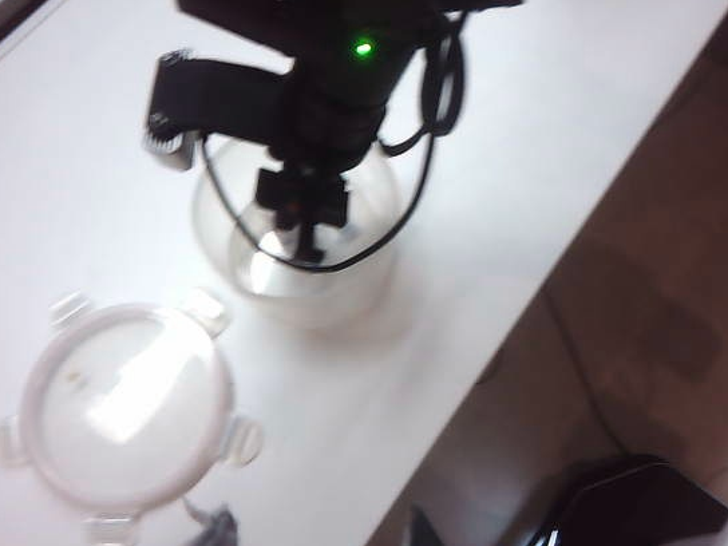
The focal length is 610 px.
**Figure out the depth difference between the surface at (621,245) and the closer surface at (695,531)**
343 millimeters

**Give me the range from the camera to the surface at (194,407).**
469 millimeters

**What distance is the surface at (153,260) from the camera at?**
522 millimeters

